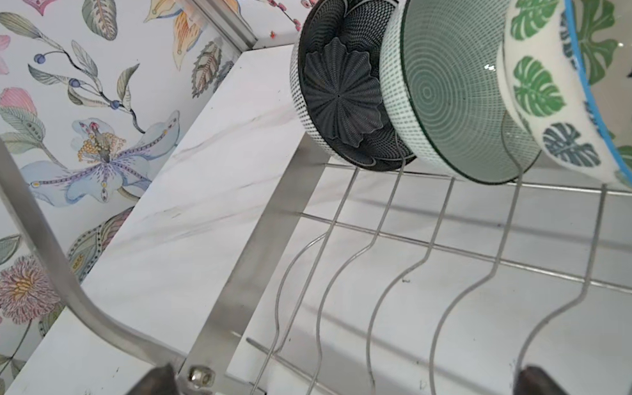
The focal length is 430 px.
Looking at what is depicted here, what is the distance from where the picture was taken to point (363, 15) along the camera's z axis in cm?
28.6

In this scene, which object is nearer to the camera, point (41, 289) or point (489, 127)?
point (489, 127)

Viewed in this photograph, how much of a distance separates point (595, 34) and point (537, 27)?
0.090m

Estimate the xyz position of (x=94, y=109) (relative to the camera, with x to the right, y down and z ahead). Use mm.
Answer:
(-314, -122, 623)

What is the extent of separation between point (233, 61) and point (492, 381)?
64.6 centimetres

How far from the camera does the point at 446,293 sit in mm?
258

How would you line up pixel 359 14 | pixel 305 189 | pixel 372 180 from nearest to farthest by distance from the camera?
pixel 359 14, pixel 305 189, pixel 372 180

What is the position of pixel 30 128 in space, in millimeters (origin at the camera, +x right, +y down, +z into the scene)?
(-375, -88, 582)

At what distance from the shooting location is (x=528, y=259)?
0.236 m

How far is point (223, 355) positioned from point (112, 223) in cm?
46.0

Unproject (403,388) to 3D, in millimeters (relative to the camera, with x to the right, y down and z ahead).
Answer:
(50, 97, 248)

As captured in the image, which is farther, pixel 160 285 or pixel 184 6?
pixel 184 6

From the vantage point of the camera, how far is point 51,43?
1.889 ft

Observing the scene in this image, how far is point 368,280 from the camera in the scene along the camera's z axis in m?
0.299

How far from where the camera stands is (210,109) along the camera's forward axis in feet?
2.095

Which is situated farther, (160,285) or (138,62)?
(138,62)

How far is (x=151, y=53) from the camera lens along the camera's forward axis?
2.149 feet

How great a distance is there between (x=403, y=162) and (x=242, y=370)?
18.6 centimetres

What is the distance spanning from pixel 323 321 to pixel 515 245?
5.36 inches

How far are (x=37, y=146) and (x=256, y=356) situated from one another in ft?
1.488

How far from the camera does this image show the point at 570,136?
0.487 feet

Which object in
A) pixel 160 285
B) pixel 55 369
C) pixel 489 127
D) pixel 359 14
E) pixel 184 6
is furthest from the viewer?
pixel 184 6

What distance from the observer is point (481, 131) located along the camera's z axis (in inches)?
9.70
